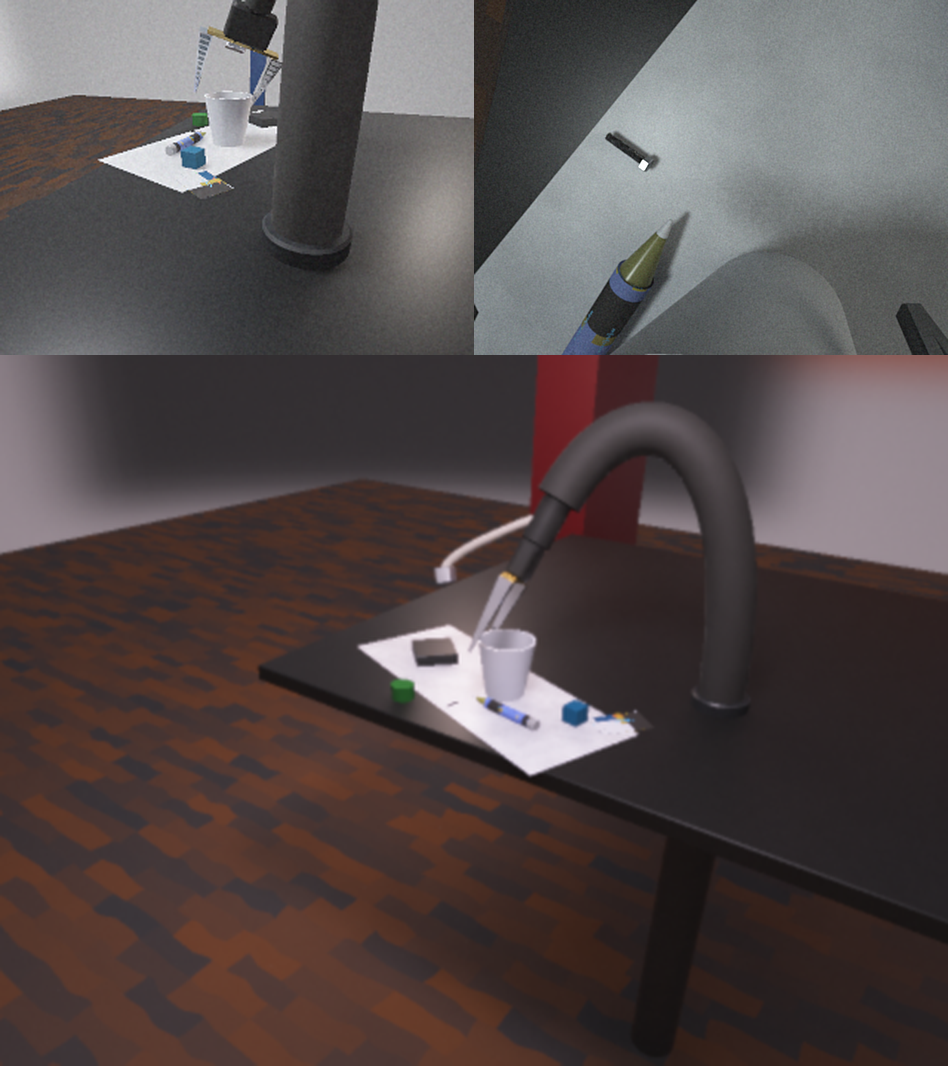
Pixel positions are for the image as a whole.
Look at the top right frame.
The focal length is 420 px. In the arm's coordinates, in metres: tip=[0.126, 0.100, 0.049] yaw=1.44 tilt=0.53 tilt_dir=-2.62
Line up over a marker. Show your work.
Marker: pixel (619, 298)
Where the gripper would land: (751, 218)
Error right in the image ≈ -0.052 m
Error up in the image ≈ -0.038 m
Image right, in the arm's axes = (cos(yaw), sin(yaw)) = (cos(1.44), sin(1.44)) = (0.130, 0.991)
Image up, in the arm's axes = (-sin(yaw), cos(yaw)) = (-0.991, 0.130)
Move = error right × image right + error up × image up = -0.052 × (0.130, 0.991) + (-0.038) × (-0.991, 0.130) = (0.031, -0.056) m
Goal = tip + move = (0.126, 0.100) + (0.031, -0.056) = (0.157, 0.044) m
Distance to move = √(0.031² + (-0.056)²) = 0.064 m
Already lined up (within 0.02 m)? 0.064 ≥ 0.02, so no
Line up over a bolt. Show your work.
Bolt: pixel (630, 152)
Where the gripper would land: (751, 218)
Error right in the image ≈ -0.054 m
Error up in the image ≈ 0.024 m
Image right, in the arm's axes = (cos(yaw), sin(yaw)) = (cos(1.44), sin(1.44)) = (0.130, 0.991)
Image up, in the arm's axes = (-sin(yaw), cos(yaw)) = (-0.991, 0.130)
Move = error right × image right + error up × image up = -0.054 × (0.130, 0.991) + 0.024 × (-0.991, 0.130) = (-0.031, -0.050) m
Goal = tip + move = (0.126, 0.100) + (-0.031, -0.050) = (0.095, 0.050) m
Distance to move = √((-0.031)² + (-0.050)²) = 0.059 m
Already lined up (within 0.02 m)? 0.059 ≥ 0.02, so no
